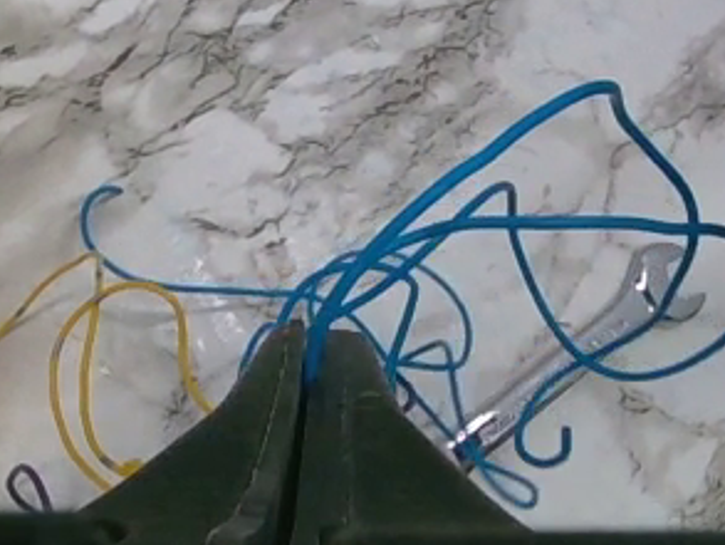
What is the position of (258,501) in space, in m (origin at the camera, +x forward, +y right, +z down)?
(0.084, -0.009, 0.020)

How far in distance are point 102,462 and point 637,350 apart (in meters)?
0.181

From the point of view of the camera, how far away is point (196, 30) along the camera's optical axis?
30.8 centimetres

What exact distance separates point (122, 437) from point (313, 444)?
17.4cm

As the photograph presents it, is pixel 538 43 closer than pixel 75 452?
No

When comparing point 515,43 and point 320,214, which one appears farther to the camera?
point 515,43

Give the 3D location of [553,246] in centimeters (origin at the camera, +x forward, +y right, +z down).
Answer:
(33.3, 6.5, -0.9)

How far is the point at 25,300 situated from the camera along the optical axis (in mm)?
263

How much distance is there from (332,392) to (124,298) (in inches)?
6.65

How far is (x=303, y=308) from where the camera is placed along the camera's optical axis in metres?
0.291

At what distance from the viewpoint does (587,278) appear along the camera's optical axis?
13.16 inches

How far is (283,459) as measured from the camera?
0.096 m

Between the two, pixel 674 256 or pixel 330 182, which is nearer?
pixel 330 182

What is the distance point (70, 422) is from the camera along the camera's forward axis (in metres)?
0.258

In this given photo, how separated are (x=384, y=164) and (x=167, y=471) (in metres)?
0.235

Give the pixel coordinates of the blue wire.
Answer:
(555, 224)

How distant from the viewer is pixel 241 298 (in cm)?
28.6

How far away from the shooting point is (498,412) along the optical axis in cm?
30.4
